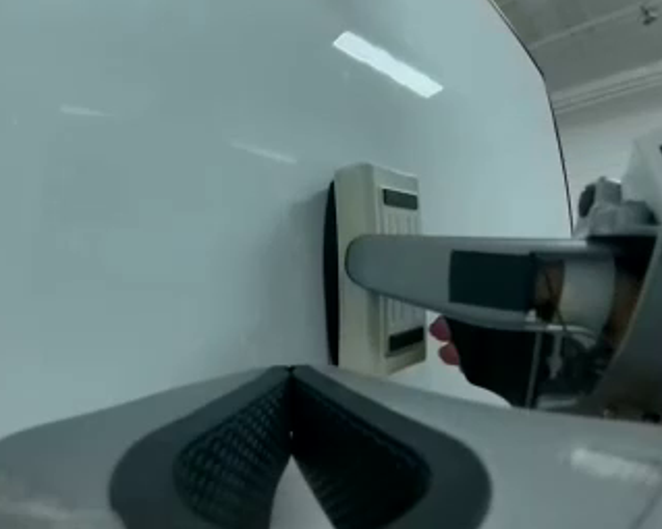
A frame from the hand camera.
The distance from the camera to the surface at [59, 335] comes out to 121 mm.
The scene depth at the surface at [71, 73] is 109 mm.
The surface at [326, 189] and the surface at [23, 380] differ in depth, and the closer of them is the surface at [23, 380].
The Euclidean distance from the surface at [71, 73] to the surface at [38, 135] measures 40 mm.
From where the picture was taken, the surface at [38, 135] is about 104 mm away.
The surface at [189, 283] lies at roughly 168 mm from the camera.
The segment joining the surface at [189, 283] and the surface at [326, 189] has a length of 121 mm.
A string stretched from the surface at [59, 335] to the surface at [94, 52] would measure 155 mm.
